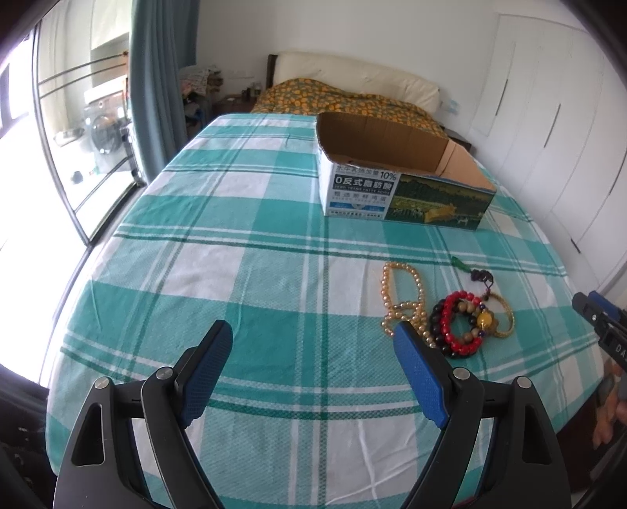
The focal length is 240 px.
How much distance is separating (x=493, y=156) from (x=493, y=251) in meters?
2.50

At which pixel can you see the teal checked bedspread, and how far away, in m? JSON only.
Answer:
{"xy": [274, 242], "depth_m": 0.277}

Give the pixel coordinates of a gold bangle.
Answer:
(505, 321)

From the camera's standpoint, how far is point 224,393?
16.0cm

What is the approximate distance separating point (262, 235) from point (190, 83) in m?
2.18

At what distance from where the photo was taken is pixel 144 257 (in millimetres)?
237

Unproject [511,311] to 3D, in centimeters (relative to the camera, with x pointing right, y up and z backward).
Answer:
(26.6, -7.0, -23.4)

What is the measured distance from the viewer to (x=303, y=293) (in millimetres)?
235

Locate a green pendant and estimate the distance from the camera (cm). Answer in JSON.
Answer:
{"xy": [481, 276], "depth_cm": 26.2}

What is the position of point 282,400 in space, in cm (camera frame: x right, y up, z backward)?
(-2.2, -10.9, -16.4)

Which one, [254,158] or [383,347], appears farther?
[254,158]

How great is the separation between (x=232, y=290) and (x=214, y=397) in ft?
0.34

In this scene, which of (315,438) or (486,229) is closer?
(315,438)

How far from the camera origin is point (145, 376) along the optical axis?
0.503ft

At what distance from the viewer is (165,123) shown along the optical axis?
127.2 cm

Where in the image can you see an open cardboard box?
[400, 168]

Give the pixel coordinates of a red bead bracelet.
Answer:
[450,324]

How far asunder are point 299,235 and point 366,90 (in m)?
2.25

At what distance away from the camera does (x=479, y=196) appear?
291 millimetres

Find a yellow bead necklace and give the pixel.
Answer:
[403,302]

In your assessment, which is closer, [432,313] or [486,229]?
[432,313]

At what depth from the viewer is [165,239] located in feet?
0.85

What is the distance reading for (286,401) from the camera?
0.16 metres
